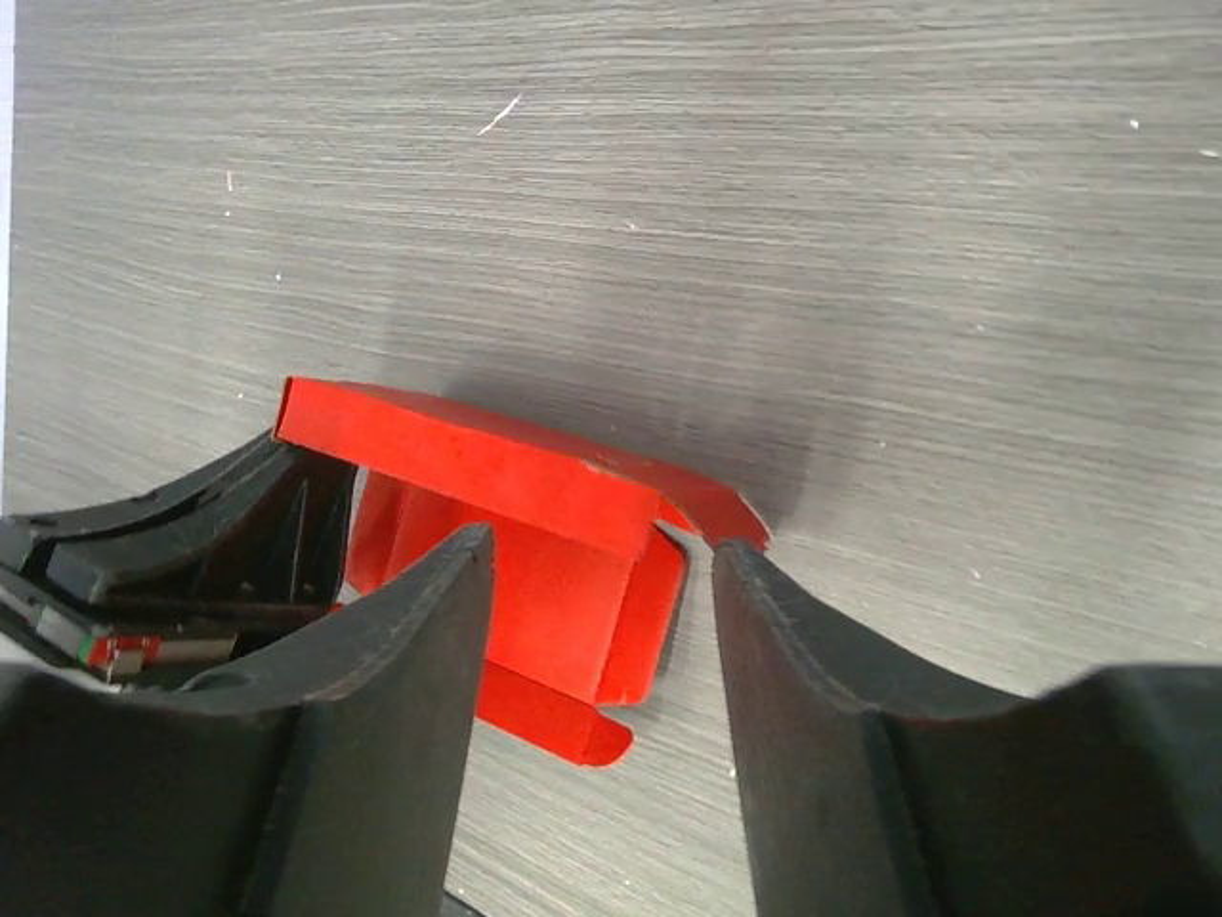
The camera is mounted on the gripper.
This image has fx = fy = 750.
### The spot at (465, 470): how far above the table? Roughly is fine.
3 inches

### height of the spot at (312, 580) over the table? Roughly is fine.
3 inches

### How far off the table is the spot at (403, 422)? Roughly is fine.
3 inches

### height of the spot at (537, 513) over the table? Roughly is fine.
3 inches

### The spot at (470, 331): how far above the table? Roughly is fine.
0 inches

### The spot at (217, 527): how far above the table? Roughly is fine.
5 inches

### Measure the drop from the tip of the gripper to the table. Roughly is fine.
6 inches

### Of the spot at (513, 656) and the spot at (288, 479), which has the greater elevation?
the spot at (288, 479)

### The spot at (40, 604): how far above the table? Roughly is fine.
7 inches

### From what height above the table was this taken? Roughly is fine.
11 inches

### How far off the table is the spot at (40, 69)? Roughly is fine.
0 inches

